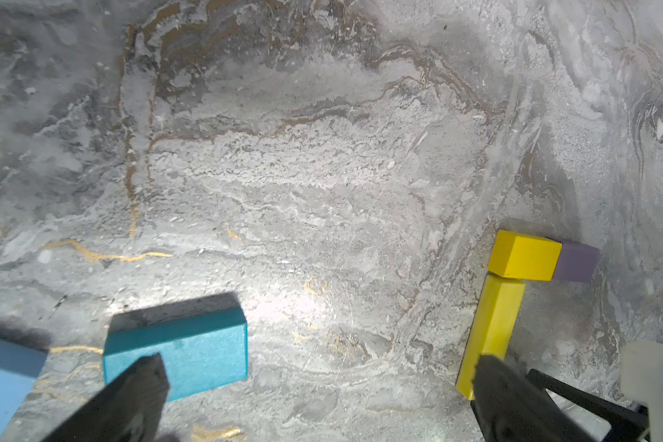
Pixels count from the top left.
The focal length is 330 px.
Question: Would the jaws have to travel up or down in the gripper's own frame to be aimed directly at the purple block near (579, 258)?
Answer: down

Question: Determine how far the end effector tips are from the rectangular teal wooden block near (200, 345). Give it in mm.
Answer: 78 millimeters

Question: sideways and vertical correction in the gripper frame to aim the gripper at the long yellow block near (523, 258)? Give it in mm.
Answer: 149 millimeters to the right / 60 millimeters down

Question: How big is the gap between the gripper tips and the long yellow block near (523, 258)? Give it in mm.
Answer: 206 millimeters

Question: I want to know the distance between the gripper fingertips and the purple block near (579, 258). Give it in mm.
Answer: 277 millimeters

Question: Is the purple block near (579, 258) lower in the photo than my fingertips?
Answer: no

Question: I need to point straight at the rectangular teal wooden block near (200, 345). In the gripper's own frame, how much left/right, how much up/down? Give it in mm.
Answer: 54 millimeters to the left / 38 millimeters down

